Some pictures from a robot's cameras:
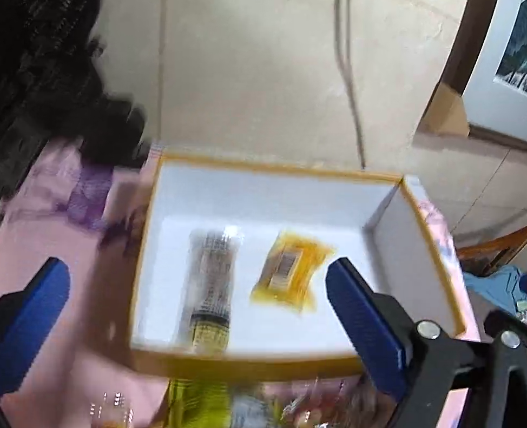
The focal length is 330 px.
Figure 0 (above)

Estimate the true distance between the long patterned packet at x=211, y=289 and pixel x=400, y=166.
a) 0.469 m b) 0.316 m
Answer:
a) 0.469 m
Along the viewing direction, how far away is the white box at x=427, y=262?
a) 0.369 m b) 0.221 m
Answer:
a) 0.369 m
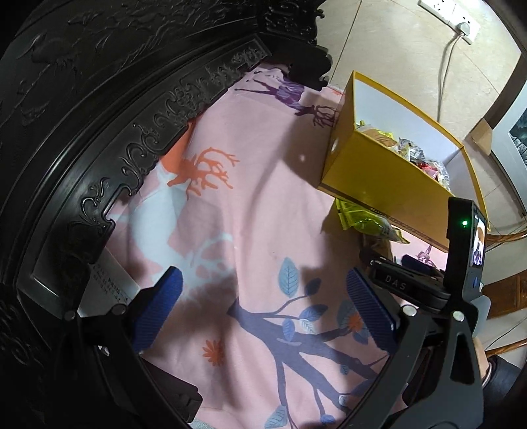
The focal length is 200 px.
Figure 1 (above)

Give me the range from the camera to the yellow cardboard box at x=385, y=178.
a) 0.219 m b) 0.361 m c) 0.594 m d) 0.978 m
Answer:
a) 0.219 m
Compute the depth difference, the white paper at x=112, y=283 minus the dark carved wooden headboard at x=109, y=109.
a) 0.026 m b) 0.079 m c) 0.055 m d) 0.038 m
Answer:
d) 0.038 m
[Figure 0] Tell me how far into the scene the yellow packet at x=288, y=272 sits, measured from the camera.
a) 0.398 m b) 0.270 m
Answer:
a) 0.398 m
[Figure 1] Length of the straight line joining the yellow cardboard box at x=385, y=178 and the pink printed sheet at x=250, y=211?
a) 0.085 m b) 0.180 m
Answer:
b) 0.180 m
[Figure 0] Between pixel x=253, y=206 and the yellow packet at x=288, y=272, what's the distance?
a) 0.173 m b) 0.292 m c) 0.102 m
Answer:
c) 0.102 m
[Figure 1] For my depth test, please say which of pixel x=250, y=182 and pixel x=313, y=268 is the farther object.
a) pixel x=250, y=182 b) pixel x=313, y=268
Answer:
a) pixel x=250, y=182
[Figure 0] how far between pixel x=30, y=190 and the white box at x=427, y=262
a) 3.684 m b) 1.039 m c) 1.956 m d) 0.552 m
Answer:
d) 0.552 m
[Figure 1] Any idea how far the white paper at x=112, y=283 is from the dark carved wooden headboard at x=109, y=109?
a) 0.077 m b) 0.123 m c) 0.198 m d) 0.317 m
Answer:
c) 0.198 m
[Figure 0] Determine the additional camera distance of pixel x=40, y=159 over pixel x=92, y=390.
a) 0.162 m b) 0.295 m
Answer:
a) 0.162 m
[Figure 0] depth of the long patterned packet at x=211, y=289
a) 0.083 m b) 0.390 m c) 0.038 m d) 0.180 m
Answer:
b) 0.390 m
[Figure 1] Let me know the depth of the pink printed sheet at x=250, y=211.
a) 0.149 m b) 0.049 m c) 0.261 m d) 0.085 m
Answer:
c) 0.261 m
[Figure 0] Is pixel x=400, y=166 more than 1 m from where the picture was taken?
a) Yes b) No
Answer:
b) No
